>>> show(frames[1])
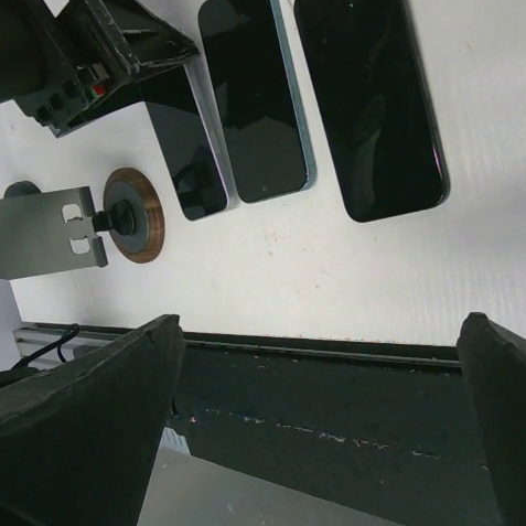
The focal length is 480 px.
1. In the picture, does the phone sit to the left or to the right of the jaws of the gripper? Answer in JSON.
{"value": "right"}
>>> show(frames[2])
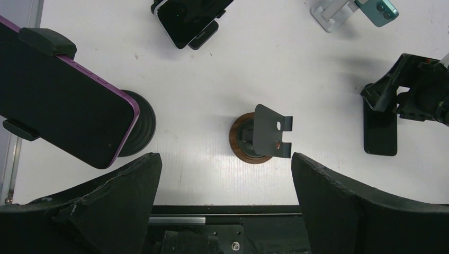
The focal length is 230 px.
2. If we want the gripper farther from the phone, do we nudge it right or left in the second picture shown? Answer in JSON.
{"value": "right"}
